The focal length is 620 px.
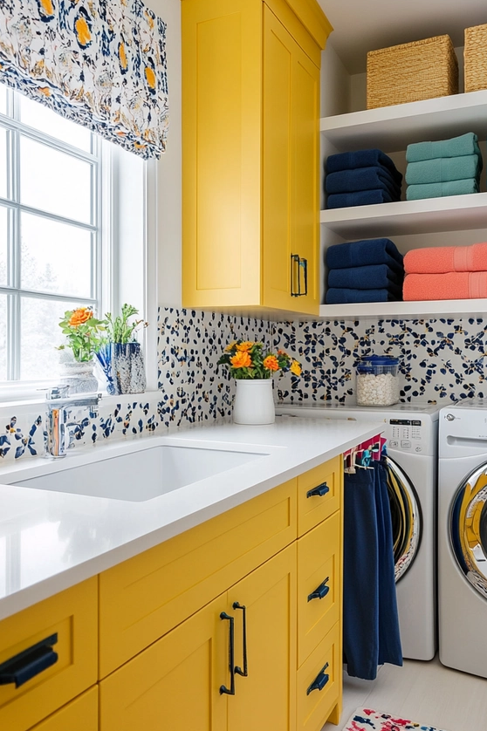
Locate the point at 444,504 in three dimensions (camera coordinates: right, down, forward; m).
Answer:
(0.80, 0.55, 2.44)

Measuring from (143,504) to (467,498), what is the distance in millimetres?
1640

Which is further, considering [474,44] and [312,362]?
[312,362]

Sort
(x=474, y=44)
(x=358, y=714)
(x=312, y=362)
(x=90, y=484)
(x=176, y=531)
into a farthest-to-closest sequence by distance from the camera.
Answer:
(x=312, y=362)
(x=474, y=44)
(x=358, y=714)
(x=90, y=484)
(x=176, y=531)

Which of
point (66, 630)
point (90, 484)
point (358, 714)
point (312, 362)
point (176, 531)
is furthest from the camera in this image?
point (312, 362)

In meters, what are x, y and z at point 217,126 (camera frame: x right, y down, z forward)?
(-0.09, -0.88, 2.29)

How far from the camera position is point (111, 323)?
2.03m

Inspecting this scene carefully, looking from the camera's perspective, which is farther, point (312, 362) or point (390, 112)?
point (312, 362)

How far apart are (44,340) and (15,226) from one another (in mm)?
343

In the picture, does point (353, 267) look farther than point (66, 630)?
Yes

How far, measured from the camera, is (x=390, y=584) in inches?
89.3

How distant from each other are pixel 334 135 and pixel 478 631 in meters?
2.21

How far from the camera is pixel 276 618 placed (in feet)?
5.00

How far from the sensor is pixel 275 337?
3.31 meters

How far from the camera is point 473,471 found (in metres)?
2.37

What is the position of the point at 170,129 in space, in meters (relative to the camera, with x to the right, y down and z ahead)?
(-0.27, -0.86, 2.27)

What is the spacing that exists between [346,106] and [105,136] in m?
1.74

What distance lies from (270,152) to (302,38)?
633 millimetres

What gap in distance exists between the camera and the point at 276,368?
242cm

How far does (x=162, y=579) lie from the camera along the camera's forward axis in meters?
1.05

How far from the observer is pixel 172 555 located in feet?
3.54

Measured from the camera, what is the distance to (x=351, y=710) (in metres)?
2.15

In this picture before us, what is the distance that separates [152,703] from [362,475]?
4.35 feet
